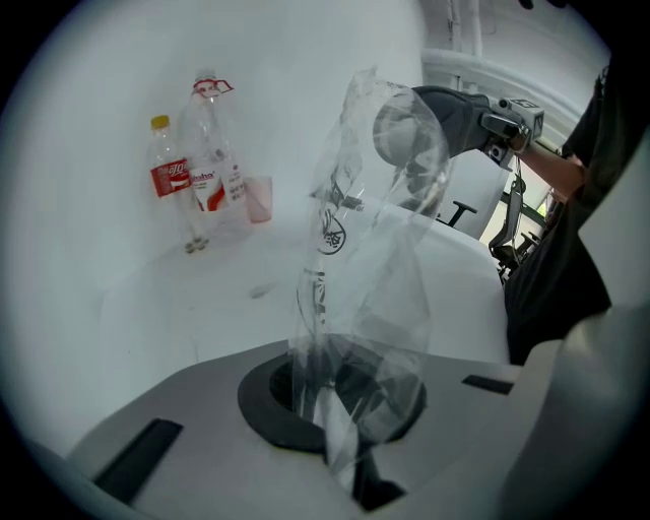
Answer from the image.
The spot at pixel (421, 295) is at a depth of 201 millimeters.
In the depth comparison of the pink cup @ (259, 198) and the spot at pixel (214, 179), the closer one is the spot at pixel (214, 179).
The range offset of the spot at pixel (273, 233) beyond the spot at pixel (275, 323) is 149 millimeters.
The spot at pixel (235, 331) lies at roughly 151 millimeters from the camera.
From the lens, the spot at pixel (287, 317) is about 173 millimeters away.
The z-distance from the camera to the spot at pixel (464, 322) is 165 millimeters.
